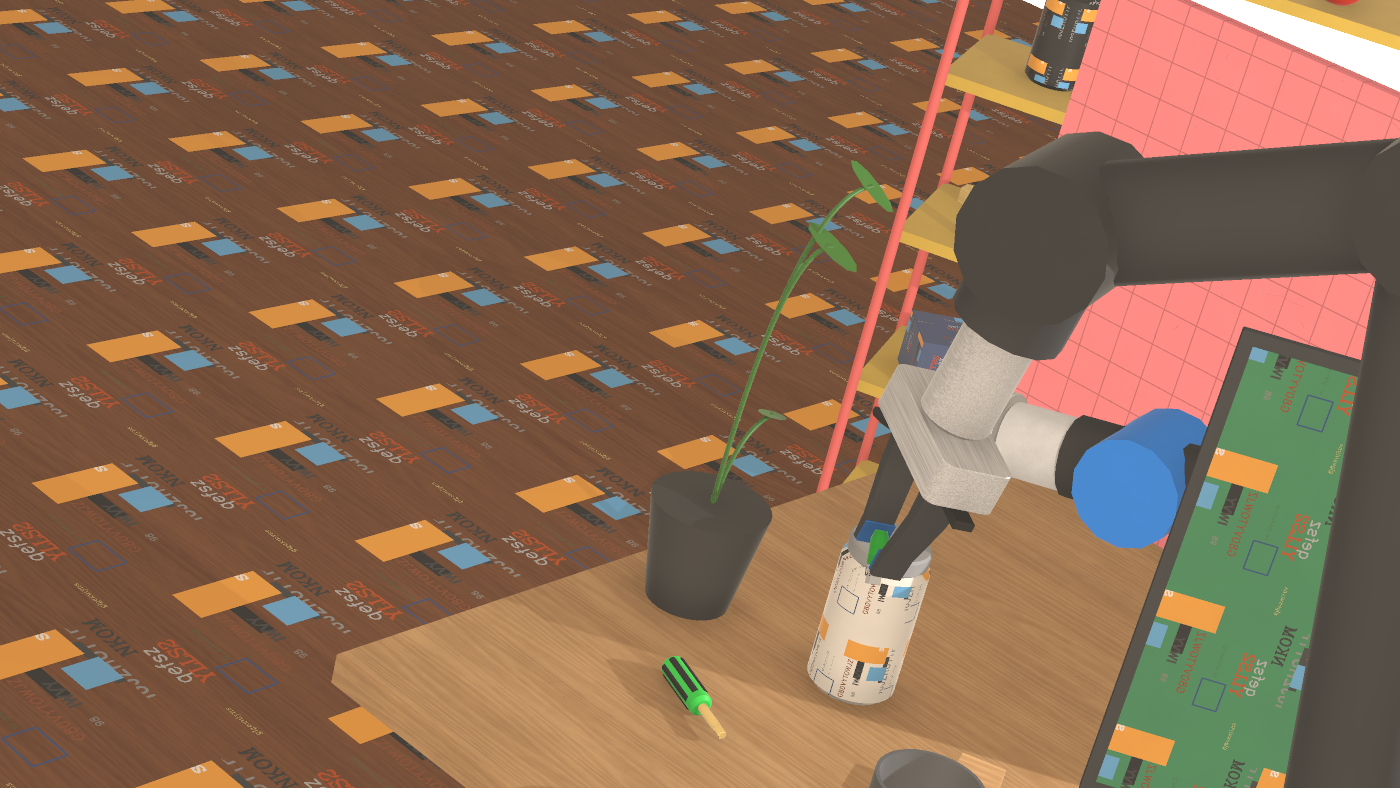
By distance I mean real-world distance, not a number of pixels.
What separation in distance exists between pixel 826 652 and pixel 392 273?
2.466m

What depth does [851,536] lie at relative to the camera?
204.9cm

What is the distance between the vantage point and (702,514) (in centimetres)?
211.5

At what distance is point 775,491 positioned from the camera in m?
4.019

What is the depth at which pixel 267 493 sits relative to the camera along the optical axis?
3.644 meters

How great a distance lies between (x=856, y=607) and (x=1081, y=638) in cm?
31.9

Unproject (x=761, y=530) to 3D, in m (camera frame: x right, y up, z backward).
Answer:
(0.051, -0.113, -2.116)

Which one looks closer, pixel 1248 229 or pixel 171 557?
pixel 1248 229

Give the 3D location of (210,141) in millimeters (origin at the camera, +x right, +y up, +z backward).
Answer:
(-911, 470, -4760)

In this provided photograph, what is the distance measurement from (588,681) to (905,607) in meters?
0.260

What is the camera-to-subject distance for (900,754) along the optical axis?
1846 mm

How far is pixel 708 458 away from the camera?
4.068 m

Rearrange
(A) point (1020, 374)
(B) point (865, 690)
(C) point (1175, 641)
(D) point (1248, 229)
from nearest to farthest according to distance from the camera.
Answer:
(D) point (1248, 229) < (A) point (1020, 374) < (C) point (1175, 641) < (B) point (865, 690)

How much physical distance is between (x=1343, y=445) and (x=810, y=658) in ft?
1.918

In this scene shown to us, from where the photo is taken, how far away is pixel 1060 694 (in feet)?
7.145

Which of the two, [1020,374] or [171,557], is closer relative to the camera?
[1020,374]

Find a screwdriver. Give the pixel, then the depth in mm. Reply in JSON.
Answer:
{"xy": [690, 691], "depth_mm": 2011}

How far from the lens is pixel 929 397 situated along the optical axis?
1528mm
